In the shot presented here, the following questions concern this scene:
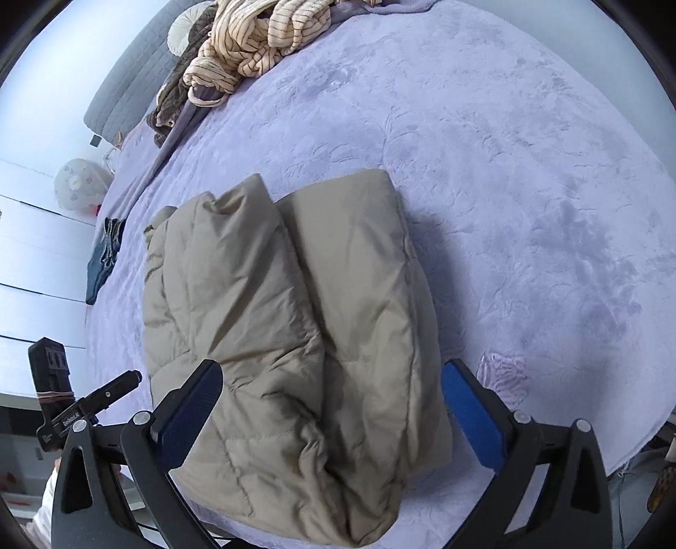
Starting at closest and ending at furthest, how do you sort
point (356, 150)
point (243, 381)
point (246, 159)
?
point (243, 381), point (356, 150), point (246, 159)

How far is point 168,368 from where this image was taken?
0.574ft

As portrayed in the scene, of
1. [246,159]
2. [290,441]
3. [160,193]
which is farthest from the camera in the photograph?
[160,193]

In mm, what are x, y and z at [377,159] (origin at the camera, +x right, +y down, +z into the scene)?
(49, -137, 250)

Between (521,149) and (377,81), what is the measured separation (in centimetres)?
21.4

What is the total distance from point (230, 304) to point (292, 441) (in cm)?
8.8

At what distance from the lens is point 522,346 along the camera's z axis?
0.508 feet

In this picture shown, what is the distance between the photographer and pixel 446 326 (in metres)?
0.189

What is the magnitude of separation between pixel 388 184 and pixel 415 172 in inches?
3.52

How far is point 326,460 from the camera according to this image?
0.430 feet

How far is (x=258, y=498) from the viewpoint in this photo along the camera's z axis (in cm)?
11.7

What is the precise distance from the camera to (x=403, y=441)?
0.388ft

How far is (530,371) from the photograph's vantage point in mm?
147

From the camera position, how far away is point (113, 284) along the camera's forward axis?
23.94 inches

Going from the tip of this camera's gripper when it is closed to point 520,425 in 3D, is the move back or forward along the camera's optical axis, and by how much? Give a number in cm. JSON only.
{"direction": "back", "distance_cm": 7.5}

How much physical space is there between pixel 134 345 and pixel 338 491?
0.602 metres

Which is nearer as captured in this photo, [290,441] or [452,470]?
[290,441]

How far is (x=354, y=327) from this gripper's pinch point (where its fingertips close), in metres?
0.027

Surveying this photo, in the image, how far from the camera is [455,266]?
195 millimetres

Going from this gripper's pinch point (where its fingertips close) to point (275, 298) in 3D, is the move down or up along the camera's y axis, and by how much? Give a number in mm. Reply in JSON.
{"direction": "up", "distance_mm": 31}

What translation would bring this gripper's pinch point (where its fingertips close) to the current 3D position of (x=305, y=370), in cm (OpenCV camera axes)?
(-1.6, 1.0, 1.5)

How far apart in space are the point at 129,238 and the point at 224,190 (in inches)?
19.71

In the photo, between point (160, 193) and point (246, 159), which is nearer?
point (246, 159)

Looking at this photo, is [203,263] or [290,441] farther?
[203,263]

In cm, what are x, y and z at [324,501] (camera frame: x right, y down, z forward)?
(-0.4, 11.8, 10.8)

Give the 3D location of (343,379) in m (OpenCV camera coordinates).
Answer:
(0.008, 0.055, 0.153)

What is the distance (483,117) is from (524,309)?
0.197 m
